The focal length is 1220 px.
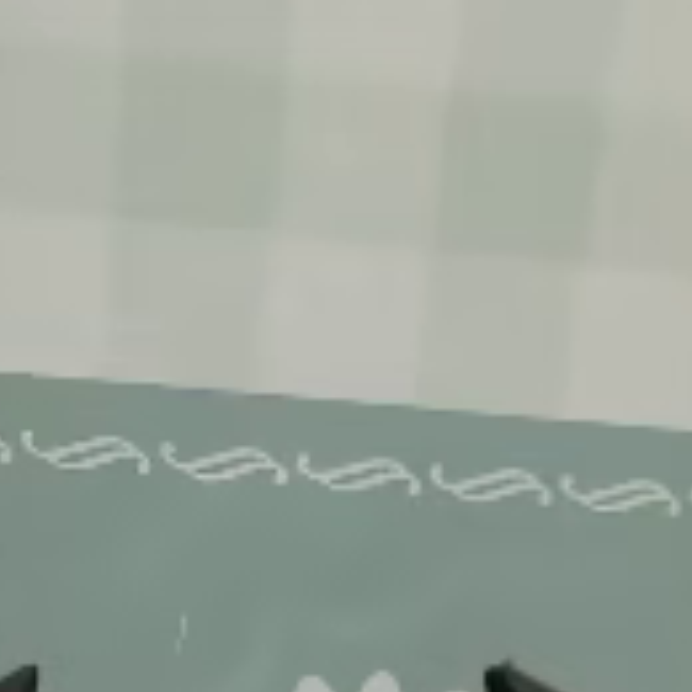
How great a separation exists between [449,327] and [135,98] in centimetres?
9.8

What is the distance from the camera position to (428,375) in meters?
0.32

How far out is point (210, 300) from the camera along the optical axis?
1.025ft

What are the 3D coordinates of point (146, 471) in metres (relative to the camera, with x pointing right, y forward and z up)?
(-0.052, 0.315, -0.032)

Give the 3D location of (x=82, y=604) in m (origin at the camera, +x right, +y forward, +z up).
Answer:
(-0.070, 0.316, -0.068)

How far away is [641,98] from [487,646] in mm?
149

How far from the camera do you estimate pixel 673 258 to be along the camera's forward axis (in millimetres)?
329

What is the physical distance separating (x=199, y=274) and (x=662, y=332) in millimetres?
122

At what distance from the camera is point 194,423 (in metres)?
0.32

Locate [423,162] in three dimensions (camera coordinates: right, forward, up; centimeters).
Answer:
(1.9, 31.6, 4.6)

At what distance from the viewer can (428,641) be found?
13.01 inches

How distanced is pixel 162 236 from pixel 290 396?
5.2 centimetres

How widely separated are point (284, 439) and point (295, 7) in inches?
4.21

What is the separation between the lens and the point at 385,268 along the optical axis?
318mm

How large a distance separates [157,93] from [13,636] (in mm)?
145

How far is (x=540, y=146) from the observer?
320mm

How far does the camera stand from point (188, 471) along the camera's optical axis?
31.6 centimetres

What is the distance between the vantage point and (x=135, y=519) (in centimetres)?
31.6
